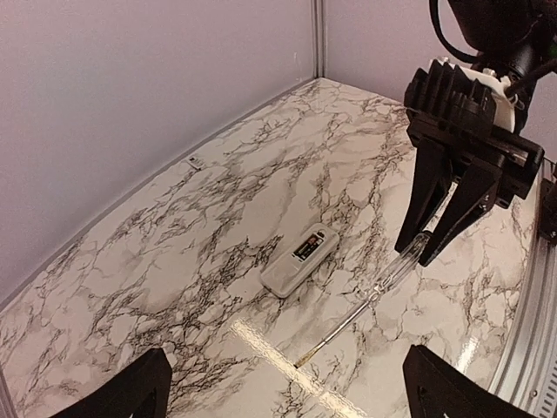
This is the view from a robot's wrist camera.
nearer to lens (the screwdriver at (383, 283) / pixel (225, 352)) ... the screwdriver at (383, 283)
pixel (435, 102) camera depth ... 4 inches
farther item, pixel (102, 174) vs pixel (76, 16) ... pixel (102, 174)
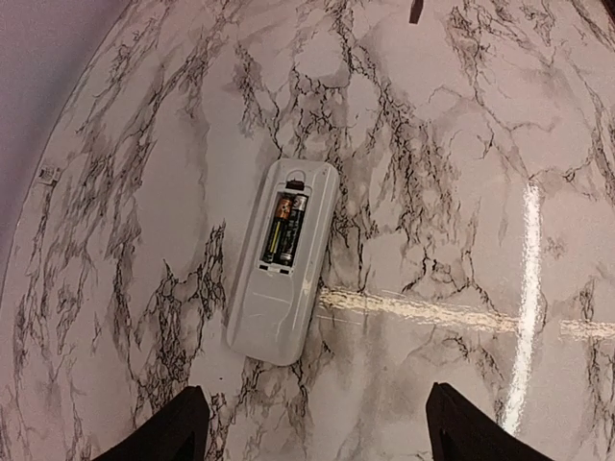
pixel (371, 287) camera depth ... 8 inches
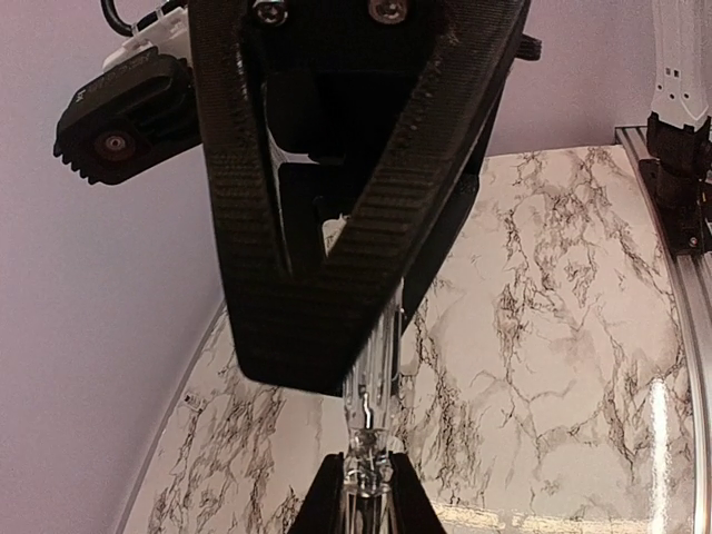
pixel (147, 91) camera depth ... 4 inches
